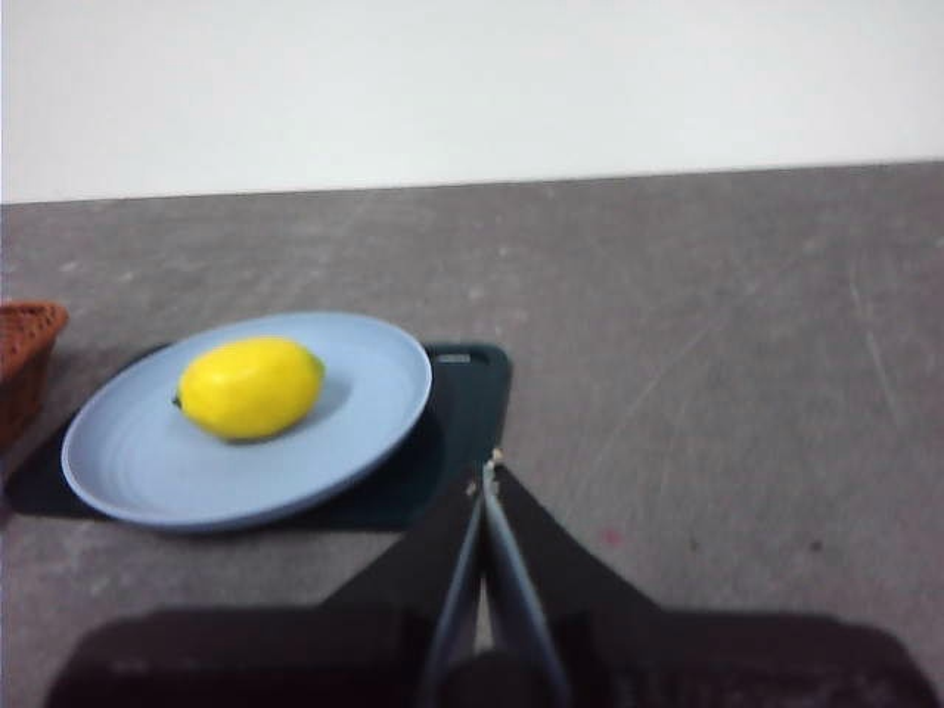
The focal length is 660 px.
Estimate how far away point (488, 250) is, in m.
0.595
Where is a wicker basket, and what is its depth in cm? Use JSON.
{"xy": [31, 325], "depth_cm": 42.2}
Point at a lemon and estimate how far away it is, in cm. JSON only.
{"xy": [247, 390], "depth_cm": 35.0}
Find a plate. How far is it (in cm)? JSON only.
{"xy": [139, 463], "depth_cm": 36.4}
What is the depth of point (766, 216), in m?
0.604
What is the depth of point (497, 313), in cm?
49.7
